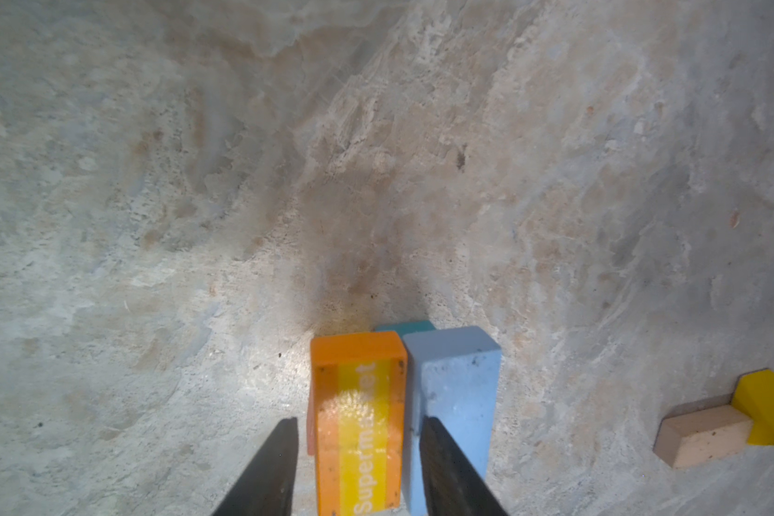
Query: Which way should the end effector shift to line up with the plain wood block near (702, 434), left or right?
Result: right
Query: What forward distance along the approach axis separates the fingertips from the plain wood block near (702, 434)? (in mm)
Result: roughly 74 millimetres
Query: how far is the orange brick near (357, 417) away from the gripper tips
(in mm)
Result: roughly 6 millimetres
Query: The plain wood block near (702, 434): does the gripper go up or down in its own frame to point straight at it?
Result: down
